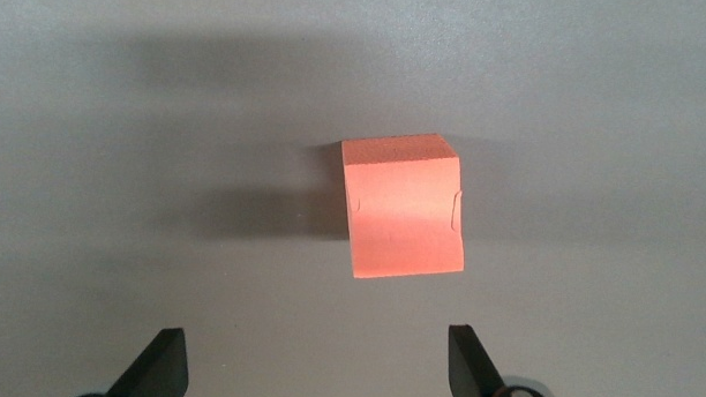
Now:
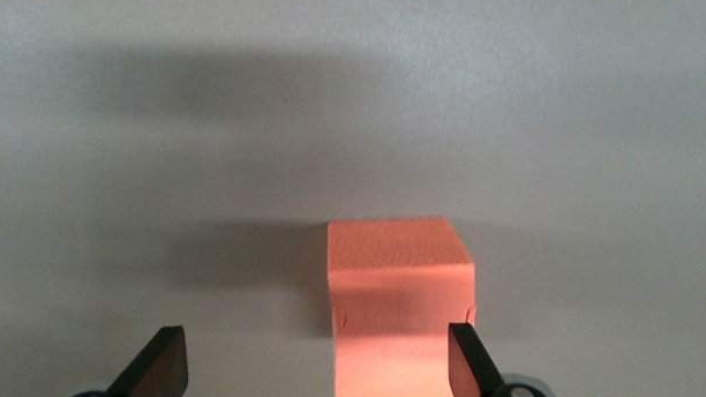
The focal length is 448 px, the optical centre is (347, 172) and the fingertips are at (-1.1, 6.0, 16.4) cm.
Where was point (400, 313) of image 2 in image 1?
[403, 198]
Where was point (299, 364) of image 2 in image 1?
[321, 262]
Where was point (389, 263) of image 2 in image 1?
[392, 160]
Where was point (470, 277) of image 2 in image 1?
[456, 167]
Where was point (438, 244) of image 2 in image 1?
[432, 148]
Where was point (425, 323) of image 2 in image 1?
[423, 206]
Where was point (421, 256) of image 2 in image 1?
[418, 155]
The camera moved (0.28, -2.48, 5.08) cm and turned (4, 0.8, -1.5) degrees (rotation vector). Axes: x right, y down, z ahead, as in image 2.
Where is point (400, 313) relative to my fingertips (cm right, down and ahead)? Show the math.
In image 1: (403, 198)
Lens distortion: small
Without the rotation = (403, 198) rotated by (-4, -0.8, 1.5) degrees = (396, 231)
Parallax in y = 231 − 313 = -82 px
Pixels from centre = 231 − 172 = 59 px
Depth = (focal length × move down − pixels from centre × move ahead) ÷ parallax = (448 × (-2.48) − 59 × 5.08) ÷ (-82) = (-1111.04 − 299.72) ÷ (-82) = -1410.76 ÷ (-82) = 17.2 cm
Right of the camera = (x − centre x) × depth ÷ focal length = (400 − 347) × 17.2 ÷ 448 = 2.0 cm
Down from the camera = (y − centre y) × depth ÷ focal length = (313 − 172) × 17.2 ÷ 448 = 5.4 cm
Offset = (right, down, depth) − fingertips = (2.0, 5.4, 17.2) − (-1.1, 6.0, 16.4) = (3.1, -0.6, 0.8) cm
Between the fingers? maybe
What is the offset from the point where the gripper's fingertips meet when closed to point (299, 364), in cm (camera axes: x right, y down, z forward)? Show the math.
In image 1: (321, 262)
Lens distortion: small
Without the rotation = (321, 262) rotated by (-4, -0.8, 1.5) degrees = (311, 294)
Parallax in y = 294 − 364 = -70 px
Pixels from centre = 294 − 172 = 122 px
Depth = (focal length × move down − pixels from centre × move ahead) ÷ parallax = (448 × (-2.48) − 122 × 5.08) ÷ (-70) = (-1111.04 − 619.76) ÷ (-70) = -1730.8 ÷ (-70) = 24.7 cm
Right of the camera = (x − centre x) × depth ÷ focal length = (299 − 347) × 24.7 ÷ 448 = -2.6 cm
Down from the camera = (y − centre y) × depth ÷ focal length = (364 − 172) × 24.7 ÷ 448 = 10.6 cm
Offset = (right, down, depth) − fingertips = (-2.6, 10.6, 24.7) − (-1.1, 6.0, 16.4) = (-1.5, 4.6, 8.3) cm
Between the fingers? no
